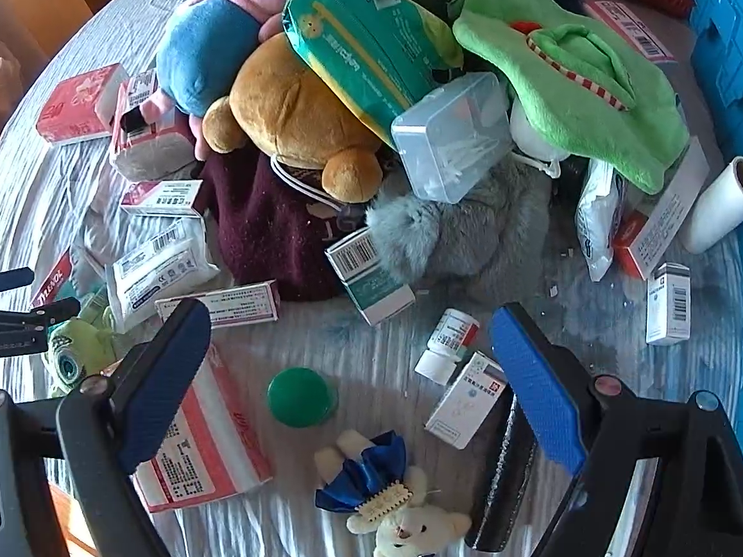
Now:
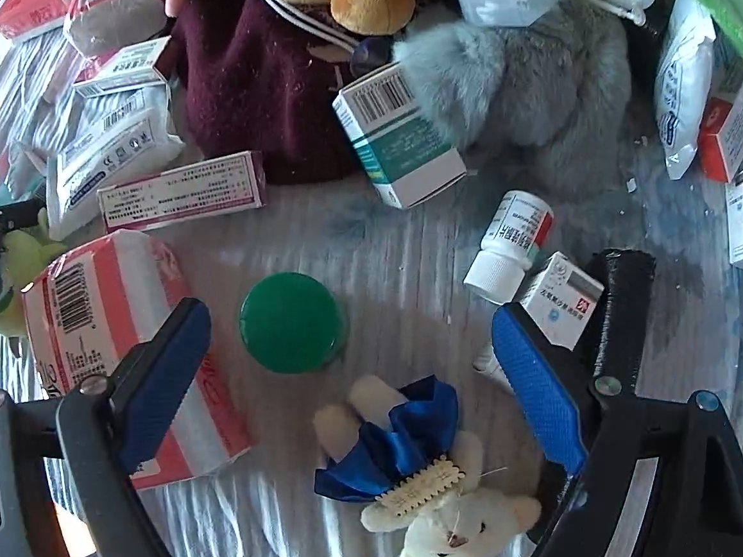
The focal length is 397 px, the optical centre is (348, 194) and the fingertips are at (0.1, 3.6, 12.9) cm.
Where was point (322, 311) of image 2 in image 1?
[319, 390]
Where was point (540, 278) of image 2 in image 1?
[465, 369]
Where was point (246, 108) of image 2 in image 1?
[264, 250]
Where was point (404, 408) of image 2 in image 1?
[371, 450]
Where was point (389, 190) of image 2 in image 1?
[362, 314]
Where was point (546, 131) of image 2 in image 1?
[474, 268]
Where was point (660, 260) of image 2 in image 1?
[575, 347]
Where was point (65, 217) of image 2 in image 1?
[127, 317]
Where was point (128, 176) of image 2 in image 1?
[178, 290]
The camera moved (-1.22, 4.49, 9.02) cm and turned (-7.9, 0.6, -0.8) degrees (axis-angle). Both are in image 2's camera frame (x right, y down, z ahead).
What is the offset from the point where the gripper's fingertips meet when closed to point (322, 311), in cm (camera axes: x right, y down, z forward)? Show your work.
Match in image 1: (319, 390)
Lens distortion: too large to triangulate
Depth by eye ≈ 15.1 cm
Right of the camera ≈ -1.0 cm
Down from the camera ≈ 4.6 cm
Offset = (right, down, depth) − fingertips = (-1.0, 4.6, 15.1) − (0.1, 3.6, 12.9) = (-1.1, 1.0, 2.2) cm
Between the fingers? no
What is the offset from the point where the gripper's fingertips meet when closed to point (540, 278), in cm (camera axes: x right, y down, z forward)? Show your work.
Match in image 1: (465, 369)
Lens distortion: significant, but it mostly cancels in the depth
Without the rotation = (465, 369) rotated by (7.9, -0.6, 0.8) degrees = (453, 308)
Parallax in x = 453 − 540 = -87 px
Pixels from centre = 453 − 348 = 105 px
Depth = (focal length × move right − pixels from centre × move ahead) / parallax = (397 × (-1.22) − 105 × 9.02) / (-87) = (-484.34 − 947.1) / (-87) = -1431.44 / (-87) = 16.5 cm
Right of the camera ≈ 8.9 cm
Down from the camera ≈ 3.9 cm
Offset = (right, down, depth) − fingertips = (8.9, 3.9, 16.5) − (0.1, 3.6, 12.9) = (8.8, 0.3, 3.6) cm
Between the fingers? no
